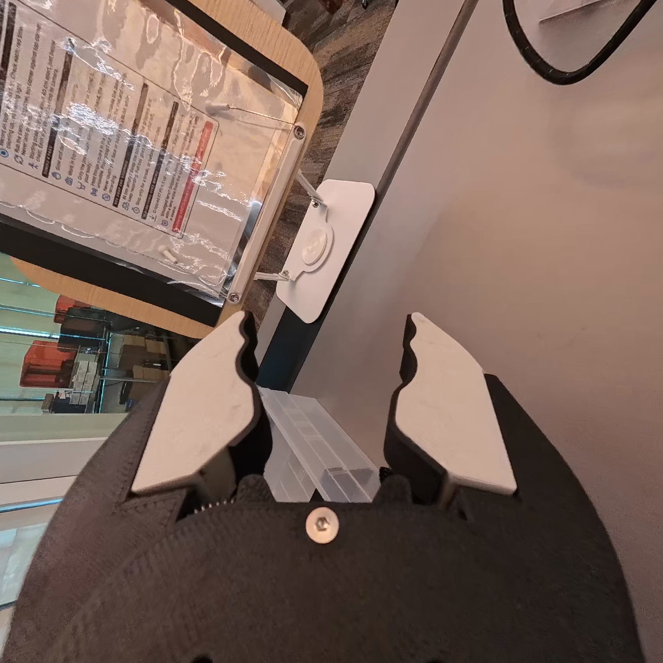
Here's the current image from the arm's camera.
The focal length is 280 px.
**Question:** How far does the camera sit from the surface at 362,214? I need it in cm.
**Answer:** 39.6 centimetres

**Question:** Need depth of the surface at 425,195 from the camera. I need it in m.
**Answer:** 0.325 metres

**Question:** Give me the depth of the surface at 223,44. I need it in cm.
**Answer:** 26.4 centimetres

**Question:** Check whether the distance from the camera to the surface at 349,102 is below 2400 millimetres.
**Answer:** yes

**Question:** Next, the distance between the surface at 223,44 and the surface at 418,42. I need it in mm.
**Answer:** 282 millimetres

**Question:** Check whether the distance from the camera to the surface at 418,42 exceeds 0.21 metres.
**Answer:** yes

